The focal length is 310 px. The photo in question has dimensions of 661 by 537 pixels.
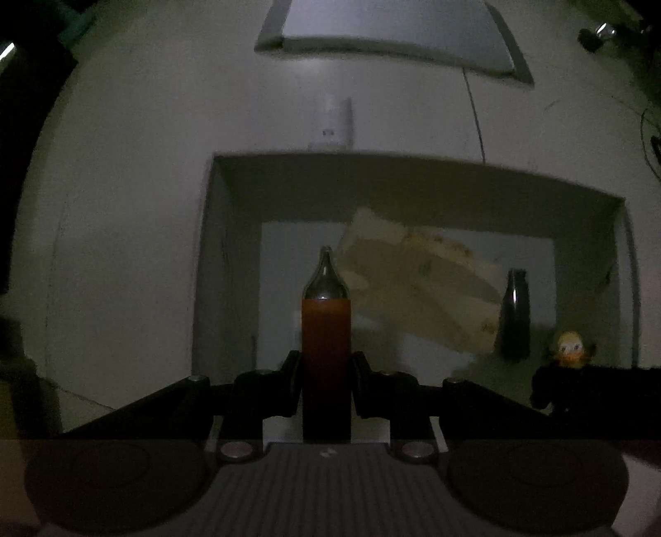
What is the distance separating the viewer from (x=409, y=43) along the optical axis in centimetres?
33.9

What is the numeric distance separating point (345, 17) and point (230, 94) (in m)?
0.214

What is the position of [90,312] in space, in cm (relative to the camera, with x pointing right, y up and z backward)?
(-30.4, -3.9, -29.5)

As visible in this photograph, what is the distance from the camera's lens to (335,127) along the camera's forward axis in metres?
0.321

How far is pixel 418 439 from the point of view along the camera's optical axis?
69mm

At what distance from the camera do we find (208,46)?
335 mm

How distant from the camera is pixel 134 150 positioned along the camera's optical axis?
317 millimetres

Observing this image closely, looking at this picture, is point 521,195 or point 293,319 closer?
point 521,195

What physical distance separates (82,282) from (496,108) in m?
0.616

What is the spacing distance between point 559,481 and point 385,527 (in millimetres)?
36

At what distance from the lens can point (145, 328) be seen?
299mm

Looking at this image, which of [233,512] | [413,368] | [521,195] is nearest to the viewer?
[233,512]

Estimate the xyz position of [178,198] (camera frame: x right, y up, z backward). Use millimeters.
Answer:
(-178, 95, -312)

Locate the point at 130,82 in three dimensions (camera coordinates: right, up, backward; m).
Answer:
(-0.321, 0.312, -0.331)

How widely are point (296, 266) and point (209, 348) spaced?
13.7 cm

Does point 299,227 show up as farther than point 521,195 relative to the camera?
Yes

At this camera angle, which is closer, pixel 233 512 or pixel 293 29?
pixel 233 512

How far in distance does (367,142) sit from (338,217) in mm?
103

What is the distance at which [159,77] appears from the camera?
1.081 feet

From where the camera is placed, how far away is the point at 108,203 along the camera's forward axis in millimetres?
311

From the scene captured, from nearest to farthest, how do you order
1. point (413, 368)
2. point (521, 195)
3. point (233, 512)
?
point (233, 512)
point (521, 195)
point (413, 368)

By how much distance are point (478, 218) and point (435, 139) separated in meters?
0.128

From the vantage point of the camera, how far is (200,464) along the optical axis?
0.052m
